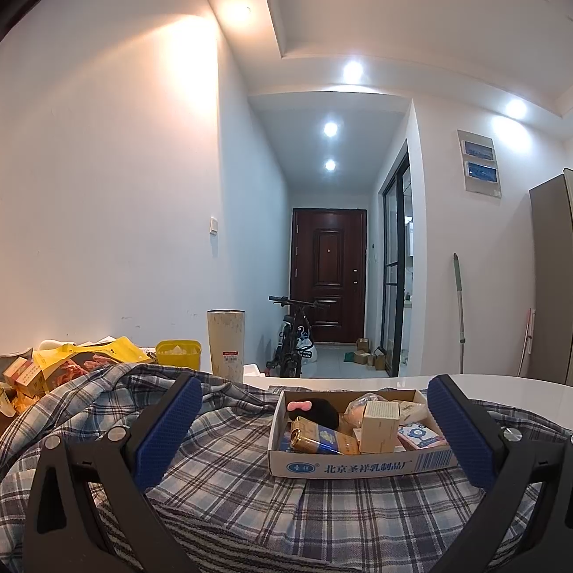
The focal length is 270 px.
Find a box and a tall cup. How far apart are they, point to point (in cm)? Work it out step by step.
Box: at (380, 420), depth ≈ 27.8 cm
Tall cup: at (226, 325), depth ≈ 51.7 cm
Difference across the image ≈ 26.4 cm
Depth difference = 51.7 - 27.8 = 23.9 cm
Straight-line distance = √(difference across the image² + depth difference²) = √(26.4² + 23.9²) = 35.6 cm
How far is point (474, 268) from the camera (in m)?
1.557
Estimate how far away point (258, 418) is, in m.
0.410
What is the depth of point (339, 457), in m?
0.257
